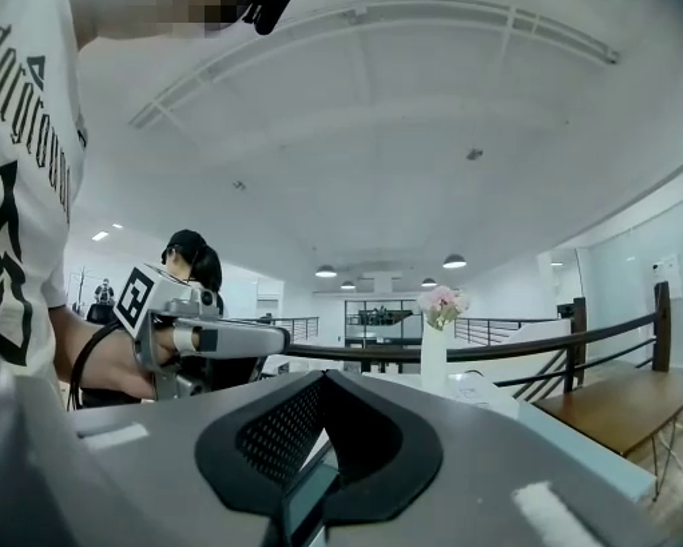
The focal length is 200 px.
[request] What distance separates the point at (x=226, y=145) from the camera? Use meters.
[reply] 2.42
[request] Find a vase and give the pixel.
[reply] (x=433, y=347)
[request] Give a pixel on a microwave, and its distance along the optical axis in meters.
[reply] Not in the image.
